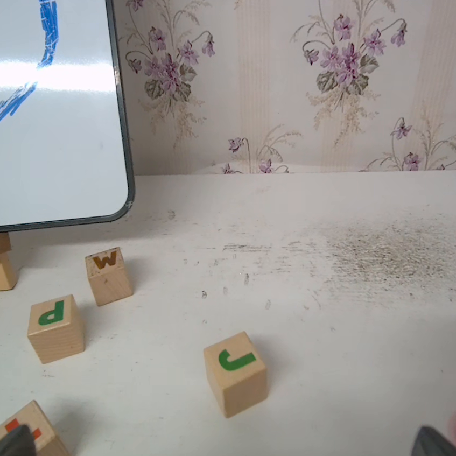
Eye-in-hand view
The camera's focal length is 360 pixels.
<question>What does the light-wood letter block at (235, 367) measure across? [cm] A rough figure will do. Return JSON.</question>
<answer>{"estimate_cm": 3}</answer>
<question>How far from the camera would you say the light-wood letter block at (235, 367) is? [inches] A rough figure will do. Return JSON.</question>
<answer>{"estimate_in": 8}</answer>
